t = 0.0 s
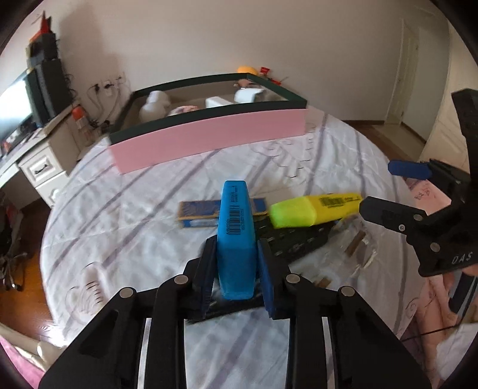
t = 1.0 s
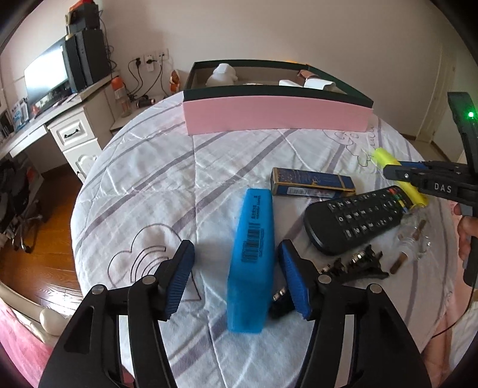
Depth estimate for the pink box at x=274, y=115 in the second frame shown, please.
Roughly 20.8cm from the viewpoint.

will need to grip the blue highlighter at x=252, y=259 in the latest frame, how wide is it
Approximately 2.4cm.

